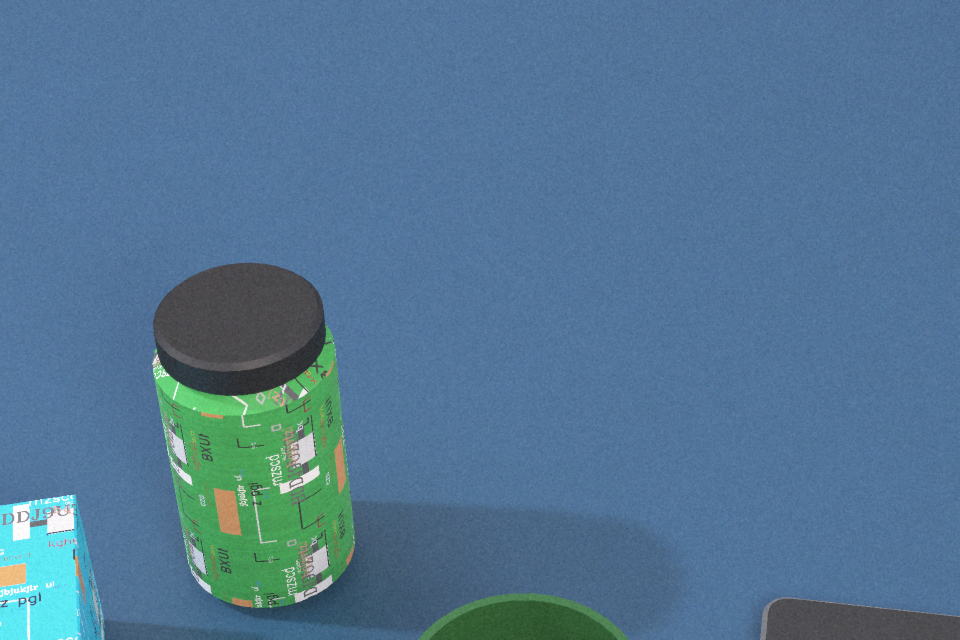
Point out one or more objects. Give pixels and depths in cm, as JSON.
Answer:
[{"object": "jar", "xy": [254, 433], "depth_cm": 67.8}]

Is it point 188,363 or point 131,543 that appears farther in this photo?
point 131,543

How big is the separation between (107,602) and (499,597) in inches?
7.96

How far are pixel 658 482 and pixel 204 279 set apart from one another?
20.9 cm

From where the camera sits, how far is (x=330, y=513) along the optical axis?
0.72 m

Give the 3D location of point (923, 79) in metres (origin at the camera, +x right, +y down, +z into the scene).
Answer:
(0.232, -0.126, 1.015)

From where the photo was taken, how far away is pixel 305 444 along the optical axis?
0.69 meters

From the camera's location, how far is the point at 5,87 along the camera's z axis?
3.406 feet

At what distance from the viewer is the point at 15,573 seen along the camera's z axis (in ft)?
2.19

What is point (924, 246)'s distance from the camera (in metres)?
0.90

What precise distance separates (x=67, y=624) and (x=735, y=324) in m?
0.35

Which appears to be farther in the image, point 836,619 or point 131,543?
point 131,543

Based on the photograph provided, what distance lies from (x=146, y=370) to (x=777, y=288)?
0.29 meters

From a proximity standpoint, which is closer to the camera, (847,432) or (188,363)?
(188,363)

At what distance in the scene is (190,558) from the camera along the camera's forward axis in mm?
742

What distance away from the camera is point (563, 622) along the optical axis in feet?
2.02

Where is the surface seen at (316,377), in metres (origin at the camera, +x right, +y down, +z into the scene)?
(-0.058, 0.020, 0.684)

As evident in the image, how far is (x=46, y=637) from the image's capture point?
2.115 feet
